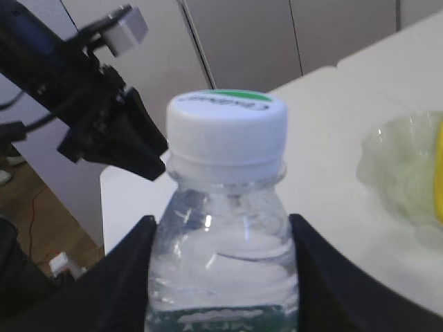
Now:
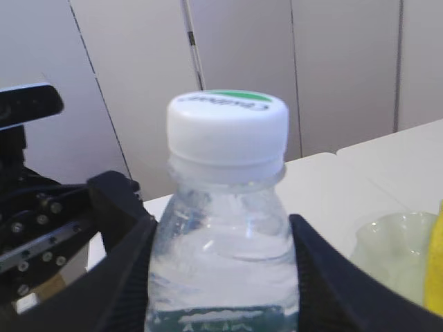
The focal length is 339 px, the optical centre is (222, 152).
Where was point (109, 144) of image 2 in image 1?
hidden
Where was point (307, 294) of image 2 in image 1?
on the gripper
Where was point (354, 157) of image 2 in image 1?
[355, 67]
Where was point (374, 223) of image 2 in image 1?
[379, 131]
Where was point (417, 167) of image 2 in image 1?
[422, 67]
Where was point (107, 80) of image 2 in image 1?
hidden
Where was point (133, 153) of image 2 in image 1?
hidden
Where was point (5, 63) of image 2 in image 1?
out of view
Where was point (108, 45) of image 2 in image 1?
out of view
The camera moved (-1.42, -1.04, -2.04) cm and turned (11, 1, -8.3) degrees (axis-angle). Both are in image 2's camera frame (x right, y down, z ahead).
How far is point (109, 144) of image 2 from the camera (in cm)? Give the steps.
Same point in image 1: hidden, so can't triangulate
Estimated depth ≈ 131.4 cm
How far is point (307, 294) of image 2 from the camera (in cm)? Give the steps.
Same point in image 1: it moves with the camera, so can't triangulate
Estimated depth ≈ 9.2 cm
